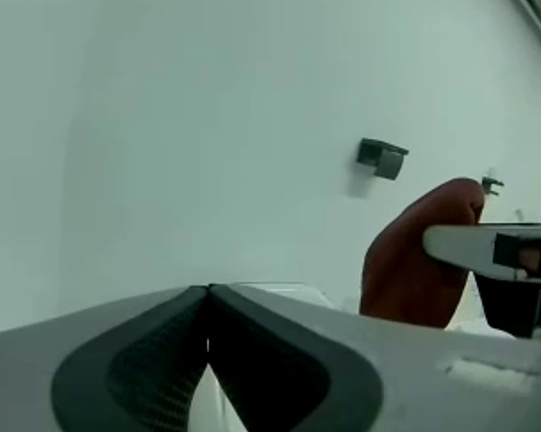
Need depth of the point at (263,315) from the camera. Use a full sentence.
In camera coordinates, the point at (263,315) has a depth of 3.6 inches.
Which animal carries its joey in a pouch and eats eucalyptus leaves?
The koala
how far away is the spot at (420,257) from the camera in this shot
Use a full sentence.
Judging by eye, the spot at (420,257) is 8.4 inches from the camera.
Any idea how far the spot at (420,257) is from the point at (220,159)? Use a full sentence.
The distance separating the spot at (420,257) and the point at (220,159) is roughly 28.5 inches.
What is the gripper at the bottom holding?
It doesn't appear to be holding anything.
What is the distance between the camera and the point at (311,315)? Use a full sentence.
The camera is separated from the point at (311,315) by 3.7 inches.
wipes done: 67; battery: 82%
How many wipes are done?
67 wipes are done.
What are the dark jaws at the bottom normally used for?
Gripping and picking things up
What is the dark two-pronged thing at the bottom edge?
Gripper fingers
